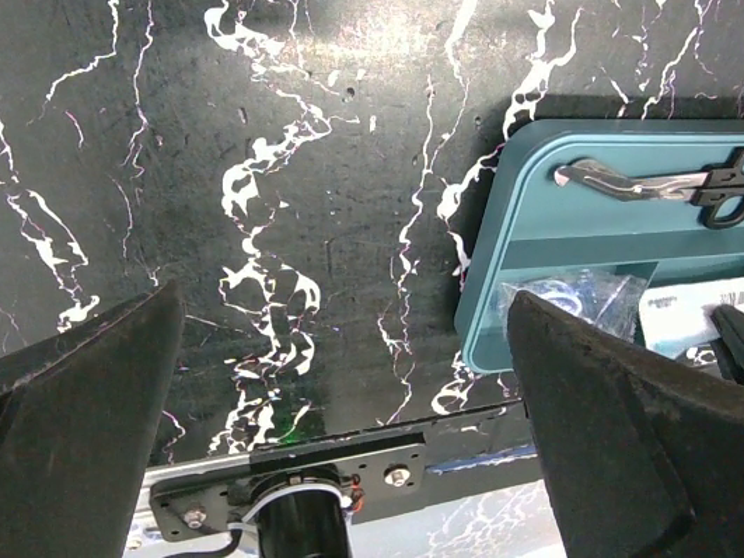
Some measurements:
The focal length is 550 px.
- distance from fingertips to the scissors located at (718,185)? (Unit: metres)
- 0.269 metres in a straight line.
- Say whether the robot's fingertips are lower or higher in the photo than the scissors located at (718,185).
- In the photo, the robot's fingertips appear lower than the scissors located at (718,185).
